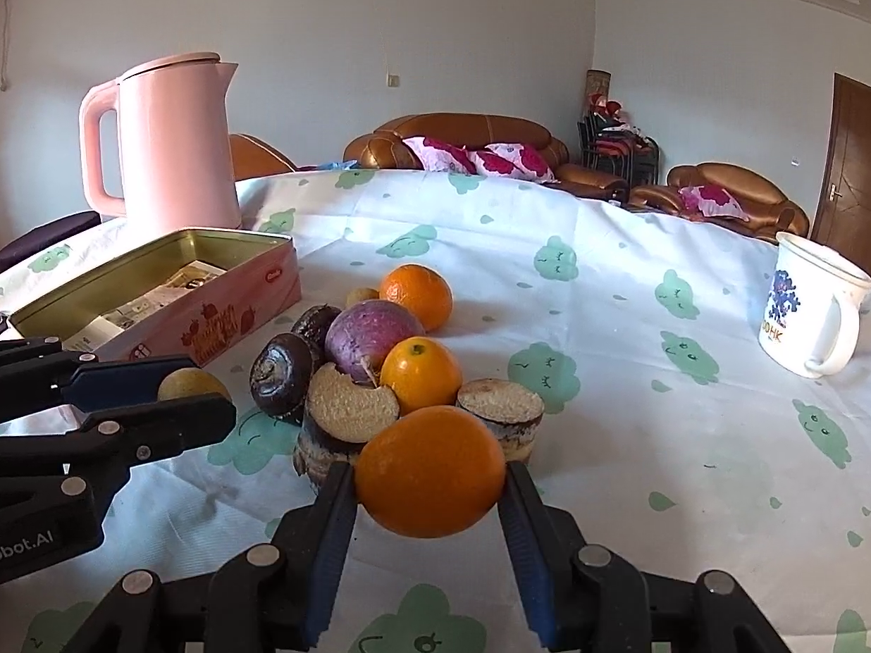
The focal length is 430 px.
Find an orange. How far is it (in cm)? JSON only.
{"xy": [433, 472], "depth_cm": 10.0}
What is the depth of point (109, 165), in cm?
167.0
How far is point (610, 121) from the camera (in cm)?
337.6
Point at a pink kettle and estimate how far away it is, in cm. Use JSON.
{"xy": [174, 153], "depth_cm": 35.3}
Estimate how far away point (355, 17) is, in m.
2.154
